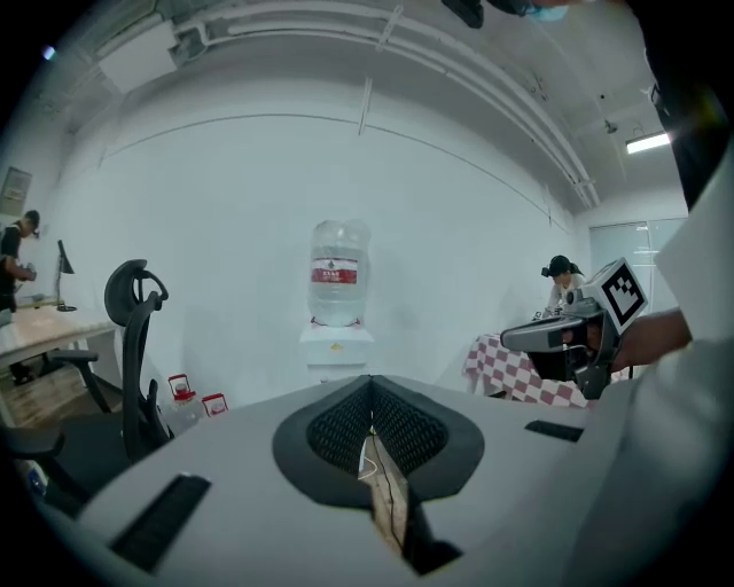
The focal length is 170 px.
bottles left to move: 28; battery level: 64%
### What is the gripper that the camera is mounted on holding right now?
Nothing

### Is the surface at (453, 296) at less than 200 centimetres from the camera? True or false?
True.

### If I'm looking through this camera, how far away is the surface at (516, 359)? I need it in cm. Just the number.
81.1

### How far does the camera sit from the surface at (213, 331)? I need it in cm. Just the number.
75.5

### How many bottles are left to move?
28 bottles

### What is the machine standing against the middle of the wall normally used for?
It is normally used for dispensing drinking water.

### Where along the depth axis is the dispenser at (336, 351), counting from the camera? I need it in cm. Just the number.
64.7

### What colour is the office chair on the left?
The office chair is black.

